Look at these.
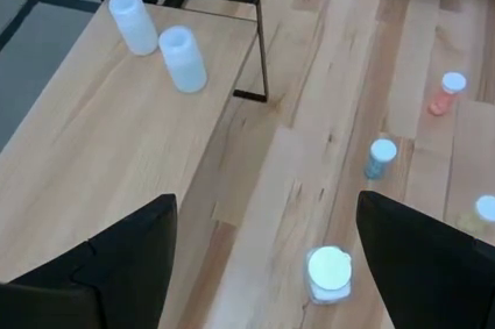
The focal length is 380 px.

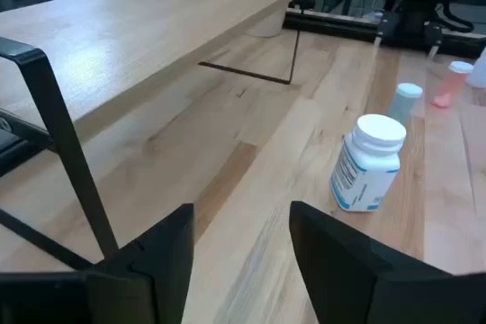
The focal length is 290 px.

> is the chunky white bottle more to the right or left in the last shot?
Right.
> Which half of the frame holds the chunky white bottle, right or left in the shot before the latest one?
Left.
